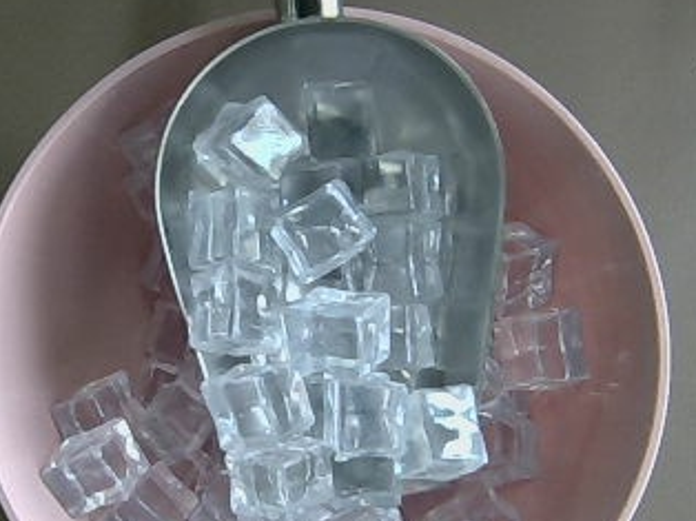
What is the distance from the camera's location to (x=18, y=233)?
0.296 m

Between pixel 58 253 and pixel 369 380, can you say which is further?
pixel 58 253

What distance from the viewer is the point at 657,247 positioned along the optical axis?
1.314 ft

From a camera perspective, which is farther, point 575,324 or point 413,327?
point 575,324

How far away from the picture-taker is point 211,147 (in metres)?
0.294

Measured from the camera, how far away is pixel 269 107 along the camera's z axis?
297 mm

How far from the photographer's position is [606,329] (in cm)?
32.3

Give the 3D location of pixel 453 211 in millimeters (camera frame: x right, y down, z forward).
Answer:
(30, -14, 302)

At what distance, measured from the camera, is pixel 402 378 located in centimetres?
29.9

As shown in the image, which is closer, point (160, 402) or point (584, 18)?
point (160, 402)

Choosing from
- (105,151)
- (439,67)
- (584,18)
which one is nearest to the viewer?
(439,67)

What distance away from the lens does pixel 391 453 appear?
289mm

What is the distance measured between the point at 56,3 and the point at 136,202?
0.105m

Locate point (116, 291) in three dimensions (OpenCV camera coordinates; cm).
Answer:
(-8.2, 1.1, 35.6)

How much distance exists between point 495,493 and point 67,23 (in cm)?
23.7

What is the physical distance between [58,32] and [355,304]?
187 mm

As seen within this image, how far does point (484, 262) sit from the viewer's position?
0.977ft

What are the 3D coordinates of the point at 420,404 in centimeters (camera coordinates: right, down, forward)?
(2.0, 4.1, 29.2)

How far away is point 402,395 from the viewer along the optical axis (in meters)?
0.290

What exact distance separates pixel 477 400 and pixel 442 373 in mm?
12

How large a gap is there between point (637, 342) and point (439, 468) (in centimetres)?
6.8

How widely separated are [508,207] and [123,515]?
0.531 feet

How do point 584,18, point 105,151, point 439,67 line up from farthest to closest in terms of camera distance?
point 584,18, point 105,151, point 439,67
